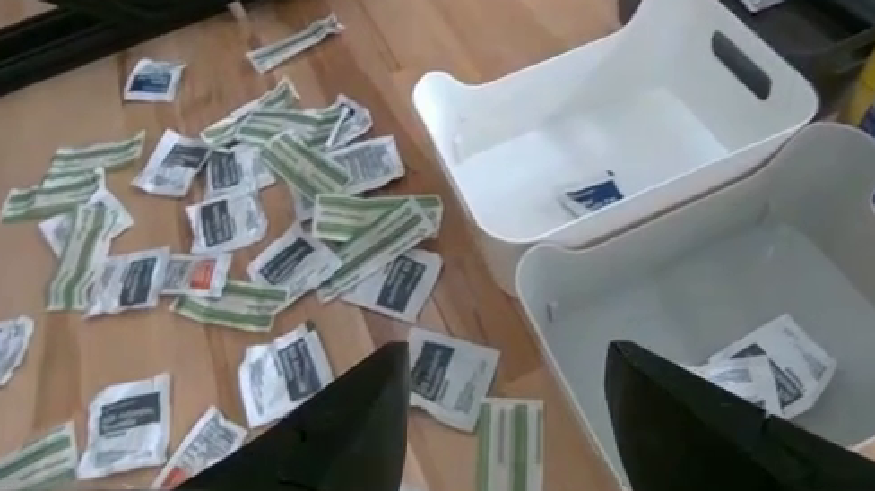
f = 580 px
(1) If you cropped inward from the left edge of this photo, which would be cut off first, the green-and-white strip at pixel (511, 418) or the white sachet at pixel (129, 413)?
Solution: the white sachet
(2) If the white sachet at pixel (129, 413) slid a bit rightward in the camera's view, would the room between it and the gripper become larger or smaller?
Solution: smaller
